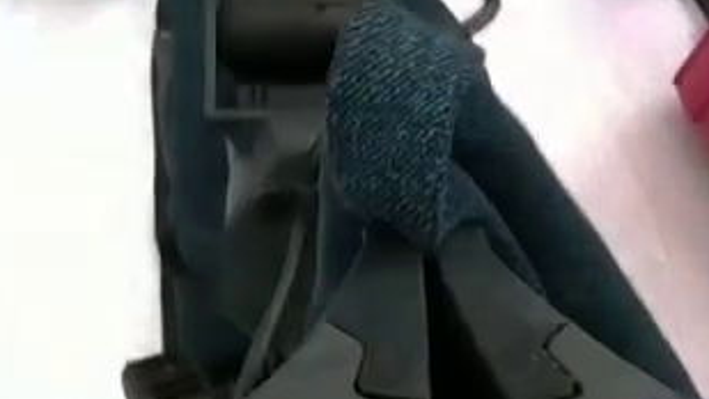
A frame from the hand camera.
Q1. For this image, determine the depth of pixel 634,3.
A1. The depth is 0.67m.

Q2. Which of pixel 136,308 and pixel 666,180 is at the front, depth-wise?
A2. Pixel 136,308, by the look of it.

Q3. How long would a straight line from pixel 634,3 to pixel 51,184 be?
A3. ~0.52m

